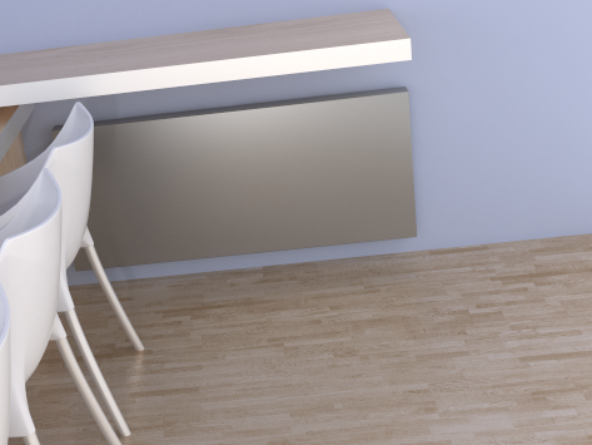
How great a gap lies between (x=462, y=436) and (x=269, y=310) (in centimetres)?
93

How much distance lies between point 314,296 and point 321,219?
0.28 meters

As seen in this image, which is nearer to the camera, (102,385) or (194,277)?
(102,385)

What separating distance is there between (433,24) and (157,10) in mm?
882

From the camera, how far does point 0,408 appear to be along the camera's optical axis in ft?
5.74

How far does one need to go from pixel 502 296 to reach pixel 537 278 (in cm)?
16

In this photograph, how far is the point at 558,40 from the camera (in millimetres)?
3631

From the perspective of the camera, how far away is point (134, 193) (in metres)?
3.65

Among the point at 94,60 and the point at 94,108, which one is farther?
the point at 94,108

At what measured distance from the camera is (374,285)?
11.9 ft

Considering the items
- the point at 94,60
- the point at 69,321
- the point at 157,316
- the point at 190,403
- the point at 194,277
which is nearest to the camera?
the point at 69,321

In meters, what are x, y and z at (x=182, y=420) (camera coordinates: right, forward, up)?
(-0.30, 2.95, -0.53)

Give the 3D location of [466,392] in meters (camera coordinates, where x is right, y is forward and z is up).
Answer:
(0.44, 2.97, -0.45)

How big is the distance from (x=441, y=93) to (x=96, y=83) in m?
1.17

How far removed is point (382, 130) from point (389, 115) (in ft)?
0.18

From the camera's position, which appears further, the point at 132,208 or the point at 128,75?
the point at 132,208

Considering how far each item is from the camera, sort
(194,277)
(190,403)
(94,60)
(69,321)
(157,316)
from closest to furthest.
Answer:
(69,321) → (190,403) → (94,60) → (157,316) → (194,277)

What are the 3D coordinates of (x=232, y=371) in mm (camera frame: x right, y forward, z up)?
(-183, 3173, -426)

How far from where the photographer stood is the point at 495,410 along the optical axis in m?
2.88

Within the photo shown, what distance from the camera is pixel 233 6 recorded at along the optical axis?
3.53m

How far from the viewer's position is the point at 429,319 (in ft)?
11.1

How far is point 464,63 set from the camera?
3.64 meters

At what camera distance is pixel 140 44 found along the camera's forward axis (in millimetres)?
3447
